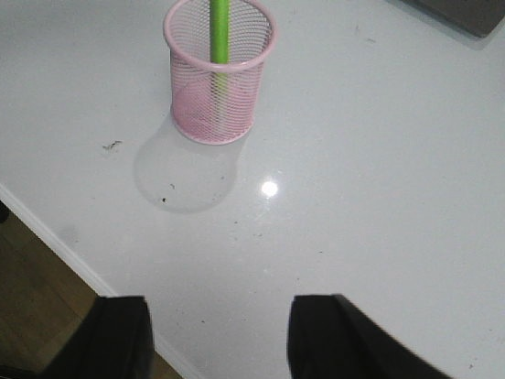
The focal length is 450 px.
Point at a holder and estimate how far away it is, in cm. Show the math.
Location: (193, 100)
Endpoints: (170, 72), (262, 72)
Size in the image = 262 - 170 = 92 px
Actual size ≈ 7.4 cm
Depth = focal length × actual size / size in the image = 450 × 7.4 / 92 = 36.2 cm
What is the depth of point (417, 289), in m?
0.36
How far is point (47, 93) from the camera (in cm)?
44.1
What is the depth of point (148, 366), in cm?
10.7
